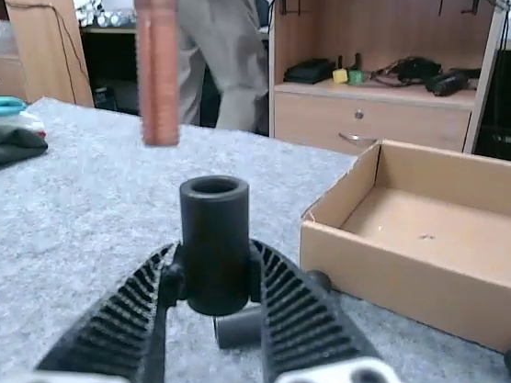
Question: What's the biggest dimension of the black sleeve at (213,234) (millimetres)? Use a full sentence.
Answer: Judging from the image, the black sleeve at (213,234) is about 41 millimetres long.

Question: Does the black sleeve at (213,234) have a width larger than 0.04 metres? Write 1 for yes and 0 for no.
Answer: 0

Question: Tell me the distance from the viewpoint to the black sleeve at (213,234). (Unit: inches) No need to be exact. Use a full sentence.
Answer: The distance between the lens and the black sleeve at (213,234) is 4 inches.

